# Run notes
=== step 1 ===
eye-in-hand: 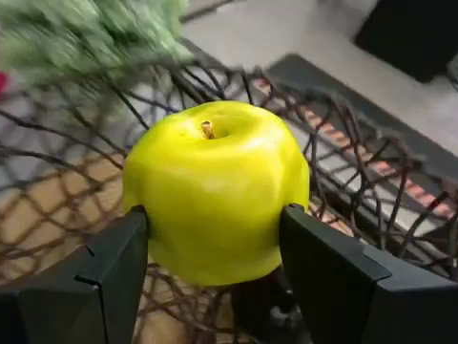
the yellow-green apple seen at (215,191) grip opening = 6.5 centimeters
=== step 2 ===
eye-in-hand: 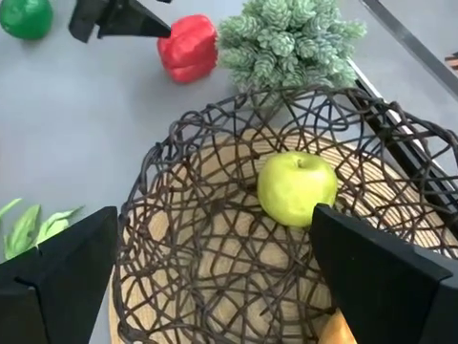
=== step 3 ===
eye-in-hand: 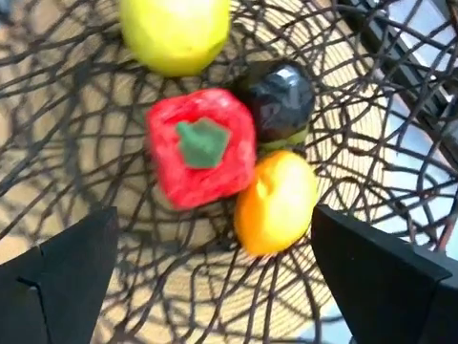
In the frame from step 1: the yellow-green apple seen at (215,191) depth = 9.0 centimeters
